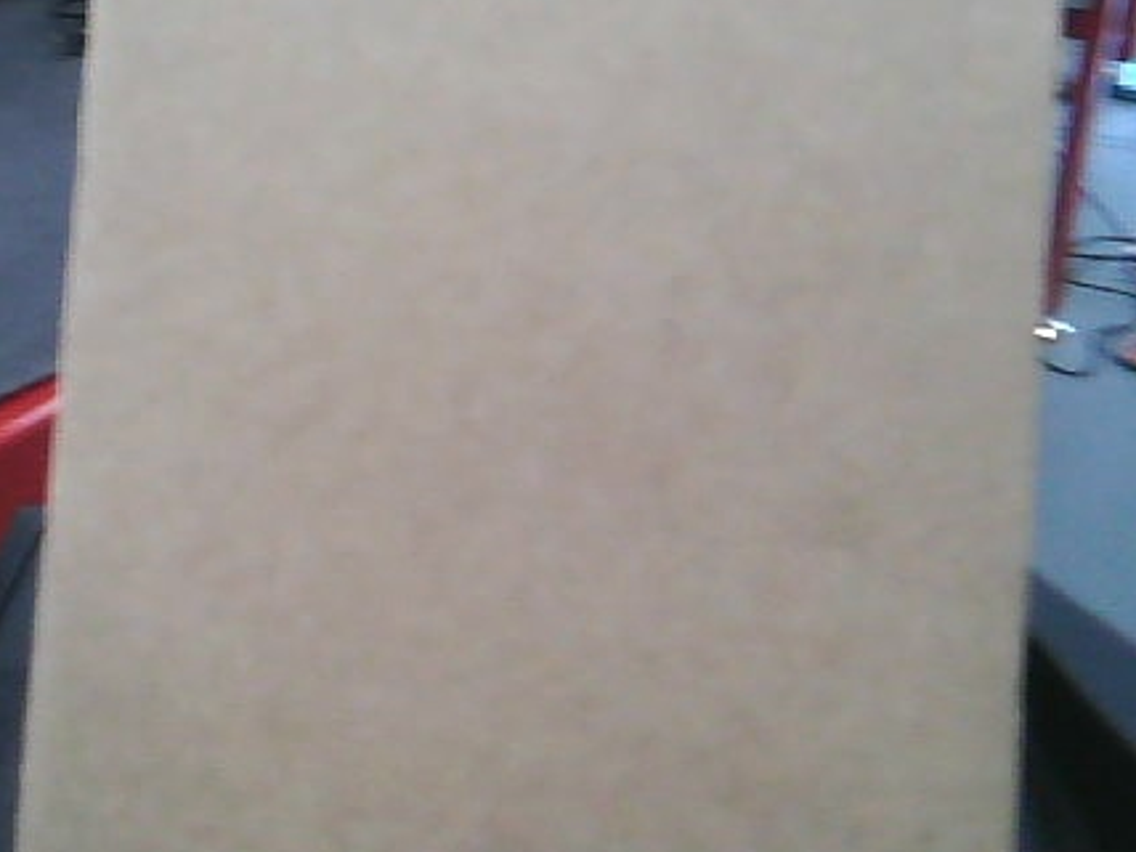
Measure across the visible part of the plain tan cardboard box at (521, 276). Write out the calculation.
True size ~ 5.7 cm
Endpoints: (78, 252), (1037, 305)
Size in pixels = sqrt((1037 - 78)**2 + (305 - 252)**2) = 960 px
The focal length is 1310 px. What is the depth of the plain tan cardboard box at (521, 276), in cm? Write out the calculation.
Depth = focal length * true size / size in pixels = 1310 * 5.7 / 960 = 7.8 cm
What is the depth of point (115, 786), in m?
0.077
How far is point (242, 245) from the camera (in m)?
0.079
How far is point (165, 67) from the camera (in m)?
0.080
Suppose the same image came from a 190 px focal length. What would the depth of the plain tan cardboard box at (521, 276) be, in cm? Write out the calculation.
Depth = focal length * true size / size in pixels = 190 * 5.7 / 960 = 1.1 cm
